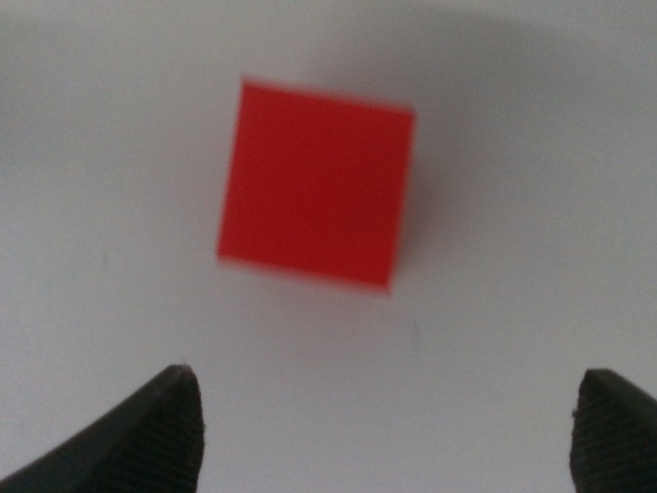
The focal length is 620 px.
The depth of the surface at (x=415, y=36) is 0.22 metres.
Looking through the camera, the surface at (x=404, y=26) is about 0.22 metres away.
Looking through the camera, the surface at (x=11, y=299) is about 0.23 metres away.
Along the optical axis, the surface at (x=578, y=301) lies beyond the surface at (x=244, y=126) by 0.04 metres.
As the crow flies, the surface at (x=578, y=301) to the surface at (x=11, y=299) is 0.21 metres.
